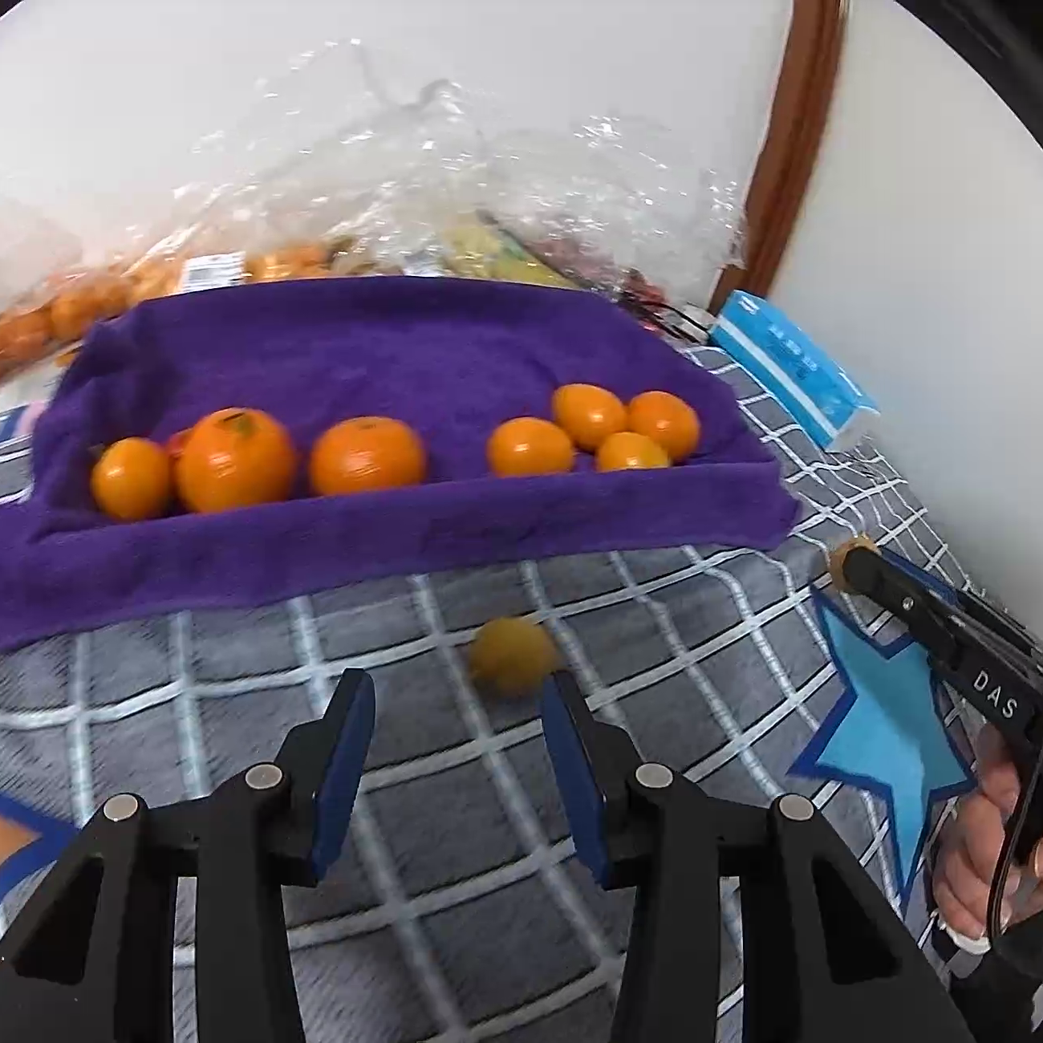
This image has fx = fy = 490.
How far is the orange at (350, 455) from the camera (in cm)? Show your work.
True size ~ 4.2 cm
Endpoints: (310, 461), (423, 446)
Size in pixels = sqrt((423 - 310)**2 + (461 - 446)**2) = 114 px
Depth = focal length * true size / size in pixels = 490 * 4.2 / 114 = 18.1 cm
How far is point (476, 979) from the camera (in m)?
0.09
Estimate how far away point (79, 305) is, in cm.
25.7
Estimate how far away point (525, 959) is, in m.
0.09
